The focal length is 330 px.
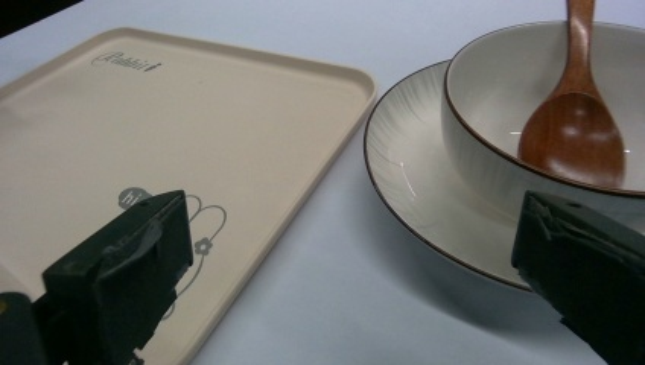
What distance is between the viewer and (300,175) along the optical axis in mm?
223

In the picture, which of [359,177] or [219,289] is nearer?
[219,289]

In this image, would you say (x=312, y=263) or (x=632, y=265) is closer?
(x=632, y=265)

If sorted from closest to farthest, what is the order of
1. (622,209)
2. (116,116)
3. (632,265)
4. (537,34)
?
1. (632,265)
2. (622,209)
3. (537,34)
4. (116,116)

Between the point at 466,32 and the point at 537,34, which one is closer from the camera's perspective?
the point at 537,34

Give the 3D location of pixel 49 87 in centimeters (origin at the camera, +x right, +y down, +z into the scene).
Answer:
(-29.9, -10.6, 36.0)

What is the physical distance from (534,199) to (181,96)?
305mm

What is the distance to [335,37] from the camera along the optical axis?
0.35 meters

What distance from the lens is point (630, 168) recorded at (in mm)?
154

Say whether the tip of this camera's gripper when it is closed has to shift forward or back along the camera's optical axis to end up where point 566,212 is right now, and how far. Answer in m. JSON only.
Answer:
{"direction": "back", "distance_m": 0.039}

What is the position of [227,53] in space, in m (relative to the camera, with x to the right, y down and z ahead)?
(-0.097, -0.134, 0.342)

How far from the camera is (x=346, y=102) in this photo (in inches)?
10.53

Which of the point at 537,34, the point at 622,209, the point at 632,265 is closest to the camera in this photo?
the point at 632,265

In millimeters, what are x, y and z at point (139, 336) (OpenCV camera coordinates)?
(-37, 31, 66)

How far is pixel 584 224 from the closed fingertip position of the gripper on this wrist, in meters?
0.06

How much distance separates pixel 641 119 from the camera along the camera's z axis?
0.517 ft

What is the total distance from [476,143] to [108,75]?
0.38 meters

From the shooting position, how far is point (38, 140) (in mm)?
297

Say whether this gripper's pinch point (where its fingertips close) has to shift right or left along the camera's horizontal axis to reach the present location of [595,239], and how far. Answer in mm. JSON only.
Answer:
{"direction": "right", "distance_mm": 47}

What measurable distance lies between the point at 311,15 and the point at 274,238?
30.3 cm

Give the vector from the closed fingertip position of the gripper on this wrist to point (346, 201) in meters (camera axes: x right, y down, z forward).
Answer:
(0.007, 0.003, 0.095)

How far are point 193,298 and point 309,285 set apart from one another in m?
0.06

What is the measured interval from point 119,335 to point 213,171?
186 millimetres

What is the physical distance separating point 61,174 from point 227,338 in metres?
0.20

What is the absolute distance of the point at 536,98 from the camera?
7.46 inches

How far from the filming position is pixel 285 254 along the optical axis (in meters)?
0.19

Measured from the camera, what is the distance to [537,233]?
7.8 centimetres
